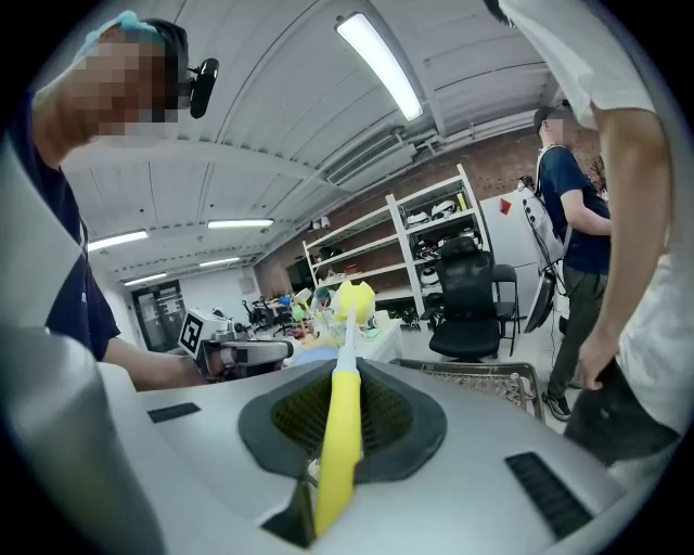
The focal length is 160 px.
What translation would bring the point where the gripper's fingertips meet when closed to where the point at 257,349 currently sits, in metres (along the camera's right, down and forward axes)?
(-0.107, 0.039, 0.076)

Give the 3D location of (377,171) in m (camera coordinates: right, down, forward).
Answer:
(0.472, -1.656, 2.297)

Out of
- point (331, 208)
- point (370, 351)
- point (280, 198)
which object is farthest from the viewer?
point (331, 208)

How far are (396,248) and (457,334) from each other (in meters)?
1.91

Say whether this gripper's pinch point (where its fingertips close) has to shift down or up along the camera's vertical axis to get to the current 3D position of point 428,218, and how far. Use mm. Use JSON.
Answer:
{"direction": "up", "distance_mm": 830}

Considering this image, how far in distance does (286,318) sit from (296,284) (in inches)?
41.69

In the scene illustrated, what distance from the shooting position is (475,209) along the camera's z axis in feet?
4.78

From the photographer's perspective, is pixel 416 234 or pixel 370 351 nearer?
pixel 370 351

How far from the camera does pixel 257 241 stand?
14.702 ft

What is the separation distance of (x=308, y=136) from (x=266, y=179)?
94.9 cm

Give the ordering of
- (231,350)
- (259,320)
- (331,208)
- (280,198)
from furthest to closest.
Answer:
(259,320)
(331,208)
(280,198)
(231,350)

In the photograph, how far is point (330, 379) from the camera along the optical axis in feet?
0.30

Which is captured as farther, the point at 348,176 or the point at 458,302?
the point at 348,176

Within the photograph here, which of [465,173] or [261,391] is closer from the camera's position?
[261,391]

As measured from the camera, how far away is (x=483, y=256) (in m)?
1.10

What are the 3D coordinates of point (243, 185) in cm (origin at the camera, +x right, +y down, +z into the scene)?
(-156.4, -136.8, 202.8)

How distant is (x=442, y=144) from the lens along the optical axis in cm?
170.4

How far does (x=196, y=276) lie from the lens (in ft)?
14.43

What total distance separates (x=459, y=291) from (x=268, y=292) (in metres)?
5.85

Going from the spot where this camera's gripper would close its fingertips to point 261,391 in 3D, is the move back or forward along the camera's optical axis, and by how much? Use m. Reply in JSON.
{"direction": "back", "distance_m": 0.040}

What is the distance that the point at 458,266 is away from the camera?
1.26 metres

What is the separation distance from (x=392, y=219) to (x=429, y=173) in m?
0.96

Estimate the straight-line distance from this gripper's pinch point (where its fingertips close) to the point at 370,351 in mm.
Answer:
683

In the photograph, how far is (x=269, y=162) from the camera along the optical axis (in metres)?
1.67

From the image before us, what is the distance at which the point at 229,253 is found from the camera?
4379 millimetres

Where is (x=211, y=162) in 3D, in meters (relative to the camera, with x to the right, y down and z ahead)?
(-1.435, -1.218, 1.216)

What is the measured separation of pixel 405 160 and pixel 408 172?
263 mm
